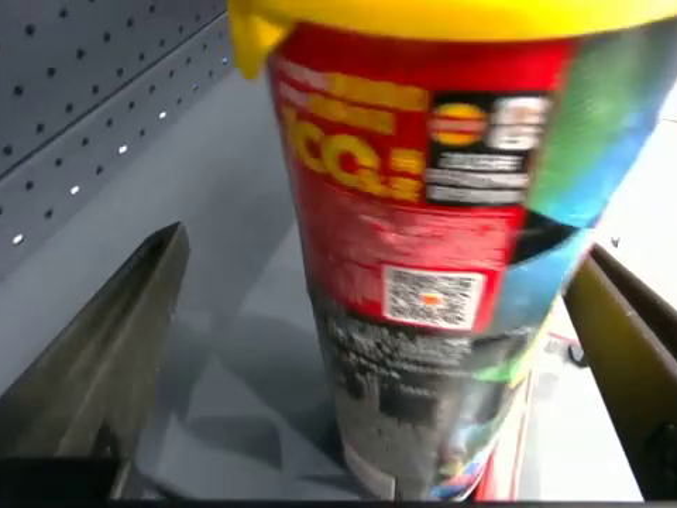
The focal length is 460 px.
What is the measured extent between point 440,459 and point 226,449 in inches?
4.70

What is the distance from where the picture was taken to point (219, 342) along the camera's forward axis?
241mm

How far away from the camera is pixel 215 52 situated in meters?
0.41

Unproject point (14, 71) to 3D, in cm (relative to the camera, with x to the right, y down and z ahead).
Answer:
(-18.1, -10.2, 25.6)

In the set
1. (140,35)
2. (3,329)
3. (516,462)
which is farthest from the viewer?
(140,35)

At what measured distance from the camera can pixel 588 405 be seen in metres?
0.23

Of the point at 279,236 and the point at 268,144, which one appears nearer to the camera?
the point at 279,236

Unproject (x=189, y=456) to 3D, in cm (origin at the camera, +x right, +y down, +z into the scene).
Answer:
(-6.9, 9.4, 21.0)

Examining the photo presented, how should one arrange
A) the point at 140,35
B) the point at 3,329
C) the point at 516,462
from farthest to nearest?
the point at 140,35 > the point at 3,329 > the point at 516,462

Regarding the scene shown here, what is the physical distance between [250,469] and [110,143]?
9.74 inches

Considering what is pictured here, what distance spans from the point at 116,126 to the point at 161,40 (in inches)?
3.08

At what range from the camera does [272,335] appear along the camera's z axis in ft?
0.80

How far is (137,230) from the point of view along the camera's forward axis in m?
0.30

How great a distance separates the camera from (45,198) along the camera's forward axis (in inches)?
11.41

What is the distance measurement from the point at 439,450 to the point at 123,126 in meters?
0.32

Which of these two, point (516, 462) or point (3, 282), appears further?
point (3, 282)

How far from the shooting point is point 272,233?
297 millimetres

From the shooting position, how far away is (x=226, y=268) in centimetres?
27.7

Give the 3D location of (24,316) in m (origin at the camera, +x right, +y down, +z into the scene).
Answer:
(-0.180, 0.036, 0.261)

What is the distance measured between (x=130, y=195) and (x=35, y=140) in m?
0.07

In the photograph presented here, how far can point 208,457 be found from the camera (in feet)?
0.69

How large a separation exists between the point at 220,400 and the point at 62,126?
20.5 cm
